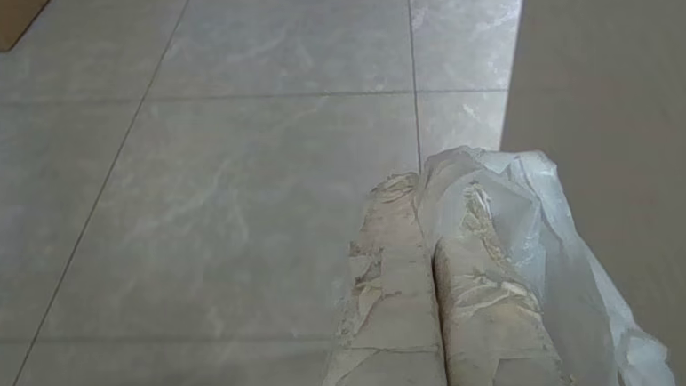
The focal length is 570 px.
From where this photo was taken, how far away is the surface at (167, 198)?
[A] 30 cm
[B] 57 cm
[C] 108 cm
[D] 207 cm

C

Depth estimate for the surface at (196, 26), please.
[A] 153 cm
[B] 295 cm

A

Need depth of the surface at (149, 68) from the camera.
[A] 141 cm
[B] 72 cm
[C] 37 cm

A

Work out how far the surface at (108, 188) is from the camera's viewpoint.
[A] 55 cm
[B] 111 cm

B

Quick one: the surface at (289, 40) or the surface at (628, 68), which is farther out from the camera?
[A] the surface at (628, 68)
[B] the surface at (289, 40)

B

